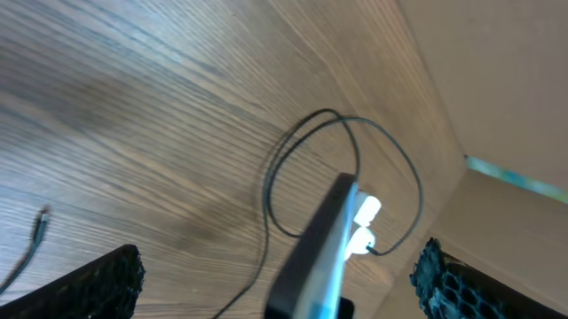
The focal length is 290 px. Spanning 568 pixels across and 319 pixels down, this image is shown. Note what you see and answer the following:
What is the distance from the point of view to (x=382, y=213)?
0.64m

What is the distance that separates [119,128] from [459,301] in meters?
0.30

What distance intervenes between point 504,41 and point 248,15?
0.35m

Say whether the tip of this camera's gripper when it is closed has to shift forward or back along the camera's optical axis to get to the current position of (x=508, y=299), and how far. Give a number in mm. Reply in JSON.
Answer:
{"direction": "back", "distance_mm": 33}

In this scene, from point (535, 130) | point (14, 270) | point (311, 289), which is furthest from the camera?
point (535, 130)

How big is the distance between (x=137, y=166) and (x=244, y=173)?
13.1 cm

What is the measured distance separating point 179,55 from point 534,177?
0.81 metres

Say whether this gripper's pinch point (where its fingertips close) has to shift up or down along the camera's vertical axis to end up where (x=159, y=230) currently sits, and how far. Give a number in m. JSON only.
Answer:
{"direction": "down", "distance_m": 0.050}

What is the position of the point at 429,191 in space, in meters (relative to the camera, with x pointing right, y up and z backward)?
(0.372, -0.082, -0.740)

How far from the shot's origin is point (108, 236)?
0.31 metres

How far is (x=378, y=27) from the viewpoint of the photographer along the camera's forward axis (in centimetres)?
42.9

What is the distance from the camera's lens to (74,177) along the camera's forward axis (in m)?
0.27

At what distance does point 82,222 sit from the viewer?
0.29 metres

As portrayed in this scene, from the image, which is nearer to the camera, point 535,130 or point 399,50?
point 399,50

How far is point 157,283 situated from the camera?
0.37 m

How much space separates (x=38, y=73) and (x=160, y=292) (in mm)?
284

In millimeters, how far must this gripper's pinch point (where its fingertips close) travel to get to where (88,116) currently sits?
252

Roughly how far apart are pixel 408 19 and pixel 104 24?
42.5cm

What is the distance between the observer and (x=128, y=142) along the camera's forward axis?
0.29m

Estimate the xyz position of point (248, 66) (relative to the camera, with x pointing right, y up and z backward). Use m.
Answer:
(-0.043, 0.108, -0.332)

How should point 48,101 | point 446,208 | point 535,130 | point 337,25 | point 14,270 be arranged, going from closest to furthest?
point 48,101 → point 14,270 → point 337,25 → point 535,130 → point 446,208

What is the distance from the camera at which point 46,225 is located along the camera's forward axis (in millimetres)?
269

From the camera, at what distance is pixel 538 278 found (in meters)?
0.65

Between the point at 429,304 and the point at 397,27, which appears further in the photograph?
the point at 397,27

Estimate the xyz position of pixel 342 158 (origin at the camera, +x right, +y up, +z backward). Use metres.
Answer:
(0.097, 0.003, -0.489)

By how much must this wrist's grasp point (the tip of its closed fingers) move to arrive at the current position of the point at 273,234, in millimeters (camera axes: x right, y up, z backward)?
(-17, -84, -363)

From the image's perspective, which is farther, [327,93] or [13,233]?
[327,93]
